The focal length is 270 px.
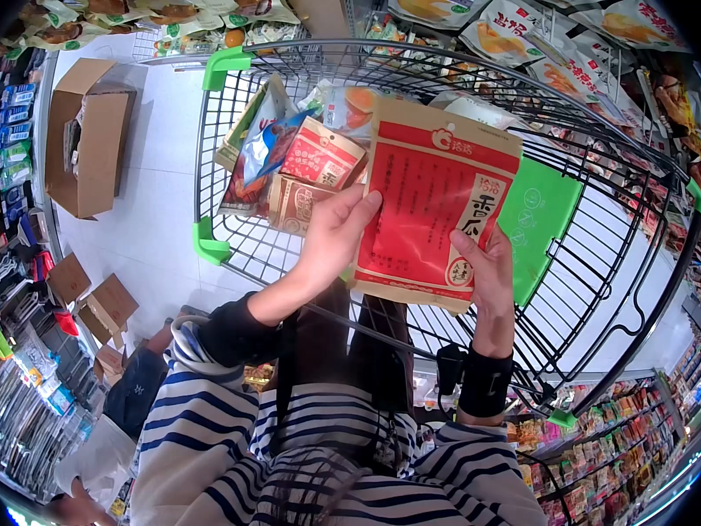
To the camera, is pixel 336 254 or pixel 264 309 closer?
pixel 336 254

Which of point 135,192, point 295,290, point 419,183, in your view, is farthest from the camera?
point 135,192

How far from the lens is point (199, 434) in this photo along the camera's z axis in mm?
184

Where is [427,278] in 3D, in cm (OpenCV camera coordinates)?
(7.9, 1.6, 27.1)

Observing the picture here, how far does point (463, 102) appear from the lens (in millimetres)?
404

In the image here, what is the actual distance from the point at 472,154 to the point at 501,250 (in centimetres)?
10.2

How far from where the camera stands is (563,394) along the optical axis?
1423 millimetres

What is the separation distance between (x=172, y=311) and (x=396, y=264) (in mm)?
1653

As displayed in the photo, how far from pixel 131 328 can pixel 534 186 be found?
2.347 m

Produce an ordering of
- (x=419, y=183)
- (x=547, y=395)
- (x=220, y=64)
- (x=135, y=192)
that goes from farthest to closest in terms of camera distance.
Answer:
(x=135, y=192), (x=547, y=395), (x=220, y=64), (x=419, y=183)

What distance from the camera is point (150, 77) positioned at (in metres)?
0.698

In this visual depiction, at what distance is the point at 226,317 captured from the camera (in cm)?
26.9

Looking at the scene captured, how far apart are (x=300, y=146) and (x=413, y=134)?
0.332 m

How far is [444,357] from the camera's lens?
298 mm

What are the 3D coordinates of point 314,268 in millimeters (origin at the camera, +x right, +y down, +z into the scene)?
(-32, 4, 240)

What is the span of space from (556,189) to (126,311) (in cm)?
212.8

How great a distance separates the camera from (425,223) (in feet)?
0.795

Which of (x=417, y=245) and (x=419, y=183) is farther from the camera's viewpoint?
(x=417, y=245)

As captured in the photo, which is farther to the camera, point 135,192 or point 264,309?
point 135,192

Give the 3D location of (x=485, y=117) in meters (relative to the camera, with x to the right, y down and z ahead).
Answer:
(0.267, -0.286, 0.425)

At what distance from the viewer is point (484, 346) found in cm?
28.0

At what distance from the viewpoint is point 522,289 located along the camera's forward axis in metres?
0.432

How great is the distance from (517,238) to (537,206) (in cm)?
7.5
